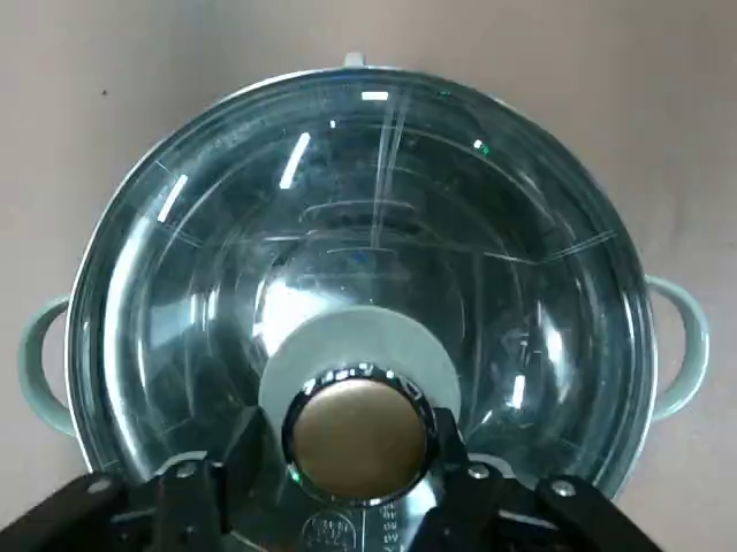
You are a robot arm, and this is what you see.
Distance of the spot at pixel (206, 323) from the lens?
19 cm

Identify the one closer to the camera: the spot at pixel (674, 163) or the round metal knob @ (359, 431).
the round metal knob @ (359, 431)

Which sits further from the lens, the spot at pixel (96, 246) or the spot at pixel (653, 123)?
the spot at pixel (653, 123)

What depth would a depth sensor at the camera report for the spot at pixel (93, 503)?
9 cm

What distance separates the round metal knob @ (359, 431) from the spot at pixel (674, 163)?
31 cm

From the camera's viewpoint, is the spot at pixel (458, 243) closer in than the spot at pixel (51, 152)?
yes

